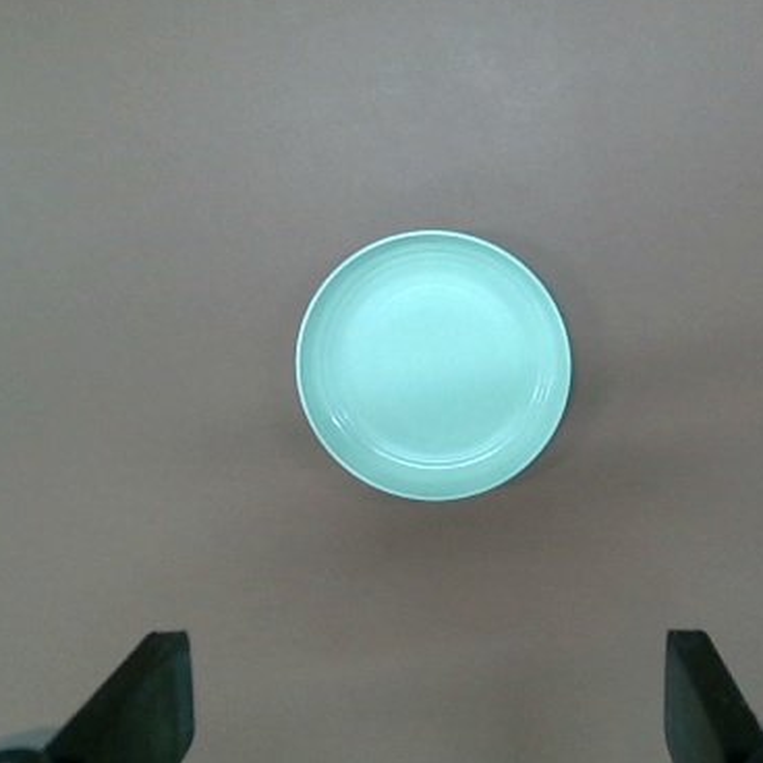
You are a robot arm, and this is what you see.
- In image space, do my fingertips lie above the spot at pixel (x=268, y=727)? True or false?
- true
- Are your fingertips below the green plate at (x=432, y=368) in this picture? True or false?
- true
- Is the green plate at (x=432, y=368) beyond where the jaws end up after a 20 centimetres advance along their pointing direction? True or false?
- true
